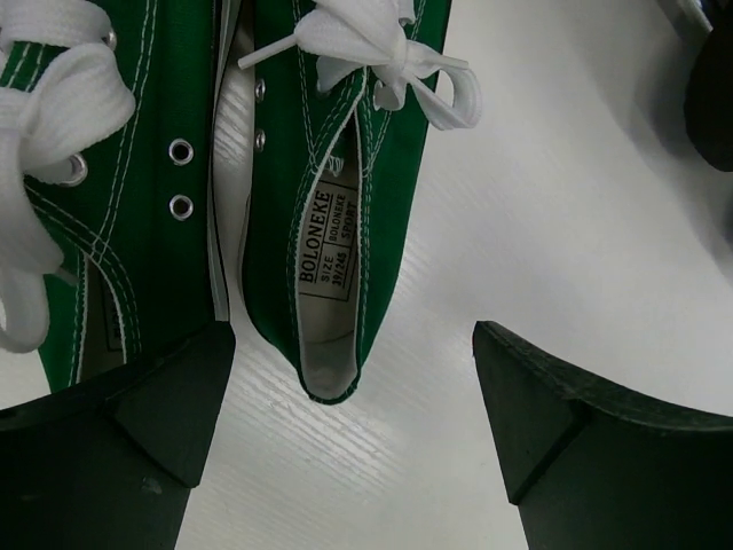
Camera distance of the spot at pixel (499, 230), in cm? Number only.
24.1
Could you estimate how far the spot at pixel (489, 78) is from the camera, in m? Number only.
0.221
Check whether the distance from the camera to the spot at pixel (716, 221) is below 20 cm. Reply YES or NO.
NO
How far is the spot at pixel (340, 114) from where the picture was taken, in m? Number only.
0.122
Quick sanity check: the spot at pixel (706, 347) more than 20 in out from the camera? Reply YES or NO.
NO
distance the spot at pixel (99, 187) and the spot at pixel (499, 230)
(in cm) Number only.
18.8
